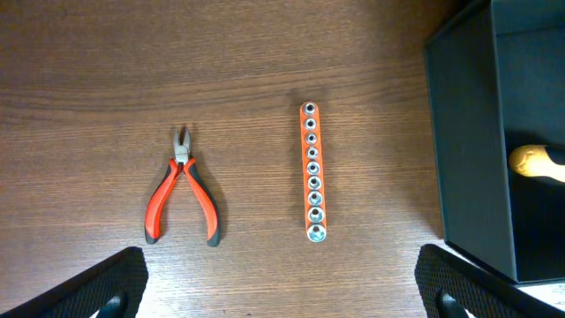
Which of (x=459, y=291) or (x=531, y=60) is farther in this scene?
(x=531, y=60)

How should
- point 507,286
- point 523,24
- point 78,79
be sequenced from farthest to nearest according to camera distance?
point 78,79 > point 523,24 > point 507,286

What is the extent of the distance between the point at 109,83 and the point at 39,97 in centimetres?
7.2

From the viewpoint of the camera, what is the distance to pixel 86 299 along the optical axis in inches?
2.66

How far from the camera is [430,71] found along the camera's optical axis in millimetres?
248

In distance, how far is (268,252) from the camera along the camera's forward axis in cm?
26.9

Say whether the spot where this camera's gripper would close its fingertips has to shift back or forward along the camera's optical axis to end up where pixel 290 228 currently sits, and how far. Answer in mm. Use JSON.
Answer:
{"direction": "forward", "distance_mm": 171}

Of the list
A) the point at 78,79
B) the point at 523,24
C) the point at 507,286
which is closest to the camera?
the point at 507,286

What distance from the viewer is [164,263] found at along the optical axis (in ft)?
0.904

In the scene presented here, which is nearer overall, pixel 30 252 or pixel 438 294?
pixel 438 294

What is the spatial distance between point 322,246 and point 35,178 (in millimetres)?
286

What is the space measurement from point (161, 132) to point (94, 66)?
9.0 cm

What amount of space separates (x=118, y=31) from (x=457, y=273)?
0.314 m

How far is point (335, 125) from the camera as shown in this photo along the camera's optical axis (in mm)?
259

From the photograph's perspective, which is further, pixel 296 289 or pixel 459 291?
pixel 296 289

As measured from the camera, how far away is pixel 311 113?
24.3cm

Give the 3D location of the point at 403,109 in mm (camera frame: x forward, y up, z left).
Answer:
(254, 45, -106)

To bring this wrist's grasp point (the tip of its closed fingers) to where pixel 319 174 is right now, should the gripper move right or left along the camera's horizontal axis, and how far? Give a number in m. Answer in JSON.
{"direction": "right", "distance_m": 0.032}

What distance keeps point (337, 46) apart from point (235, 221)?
0.185 meters

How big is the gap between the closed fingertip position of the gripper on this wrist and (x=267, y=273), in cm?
19.0

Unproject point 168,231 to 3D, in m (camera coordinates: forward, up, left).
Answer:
(0.273, -0.069, 0.110)

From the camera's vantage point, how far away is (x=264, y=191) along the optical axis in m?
0.266

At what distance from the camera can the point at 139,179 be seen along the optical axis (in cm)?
27.2

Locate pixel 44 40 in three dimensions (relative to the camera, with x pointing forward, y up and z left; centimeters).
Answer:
(27.0, 11.4, 22.7)

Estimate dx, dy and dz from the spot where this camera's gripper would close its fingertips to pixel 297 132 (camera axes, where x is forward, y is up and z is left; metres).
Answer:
(0.166, 0.059, -0.014)

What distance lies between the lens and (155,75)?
0.872ft

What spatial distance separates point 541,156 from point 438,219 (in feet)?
0.300
